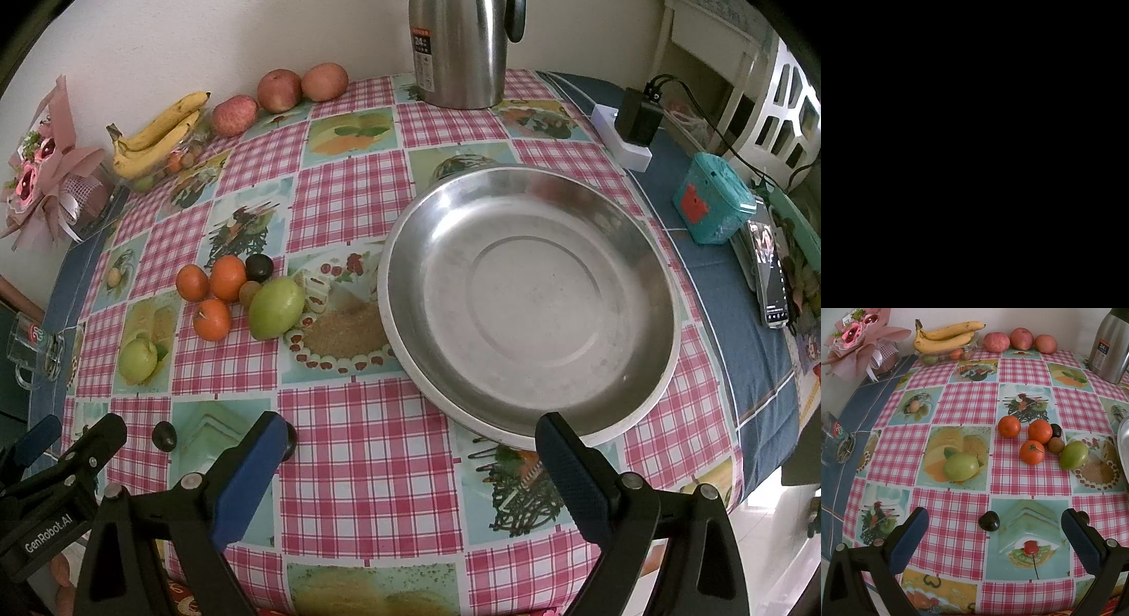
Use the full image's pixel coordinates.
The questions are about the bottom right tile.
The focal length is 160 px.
Operator: So how far away from us is the green mango seen at [1073, 455] in this picture (cm)?
Robot: 21.4
Operator: Estimate depth: the brown fruit seen at [1056, 445]. (in cm)
Robot: 23.3
Operator: What's the dark plum seen at [989, 520]'s width (cm)?
Robot: 2.7
